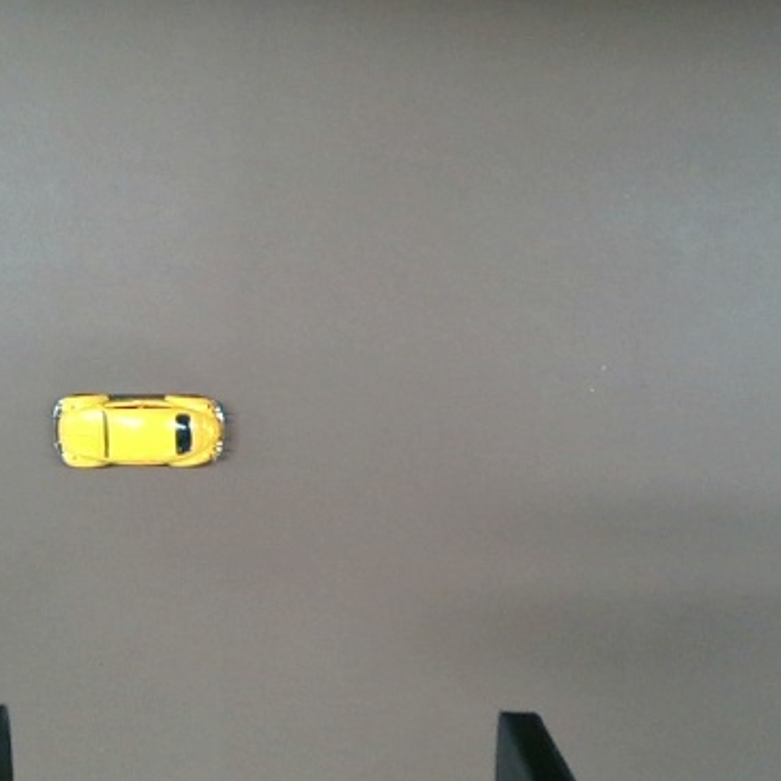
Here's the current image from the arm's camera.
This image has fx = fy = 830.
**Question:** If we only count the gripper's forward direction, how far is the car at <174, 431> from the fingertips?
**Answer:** The car at <174, 431> is 364 mm ahead.

